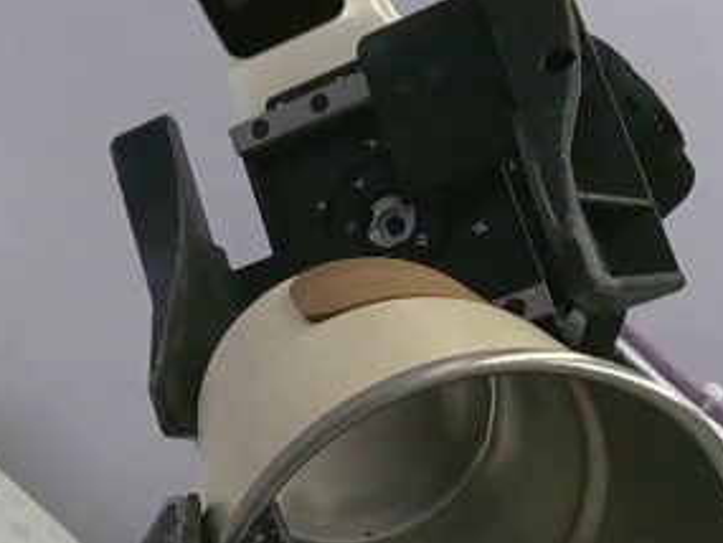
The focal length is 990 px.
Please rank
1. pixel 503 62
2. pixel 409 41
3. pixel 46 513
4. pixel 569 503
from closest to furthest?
pixel 569 503
pixel 503 62
pixel 409 41
pixel 46 513

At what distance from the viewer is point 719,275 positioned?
80.8 centimetres

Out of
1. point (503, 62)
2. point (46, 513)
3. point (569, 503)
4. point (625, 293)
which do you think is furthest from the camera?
point (46, 513)

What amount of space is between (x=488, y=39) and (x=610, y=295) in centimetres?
10.0

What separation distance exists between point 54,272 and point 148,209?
0.58 meters

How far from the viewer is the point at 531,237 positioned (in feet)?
0.96

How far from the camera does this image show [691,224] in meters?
0.80

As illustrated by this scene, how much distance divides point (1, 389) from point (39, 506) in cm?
11.0

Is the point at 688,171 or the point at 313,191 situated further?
the point at 688,171

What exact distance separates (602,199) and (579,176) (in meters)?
0.02

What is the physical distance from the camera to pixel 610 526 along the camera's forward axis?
16.5 cm

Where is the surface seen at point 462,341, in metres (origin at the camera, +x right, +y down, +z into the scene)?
(0.012, 0.009, 0.125)

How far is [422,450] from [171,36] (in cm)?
66.4

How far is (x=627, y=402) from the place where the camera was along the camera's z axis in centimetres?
15.4

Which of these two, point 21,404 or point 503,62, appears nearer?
point 503,62

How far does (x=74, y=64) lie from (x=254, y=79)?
0.53 meters

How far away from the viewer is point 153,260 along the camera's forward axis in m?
0.27

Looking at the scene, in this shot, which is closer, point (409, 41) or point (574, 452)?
point (574, 452)

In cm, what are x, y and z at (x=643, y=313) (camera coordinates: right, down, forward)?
(22.4, 3.5, 81.0)

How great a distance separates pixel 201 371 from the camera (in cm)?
23.9

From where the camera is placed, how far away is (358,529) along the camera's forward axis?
0.594 ft

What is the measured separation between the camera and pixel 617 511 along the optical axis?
16.4 centimetres

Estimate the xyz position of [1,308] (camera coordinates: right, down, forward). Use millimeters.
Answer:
(-311, 32, 832)
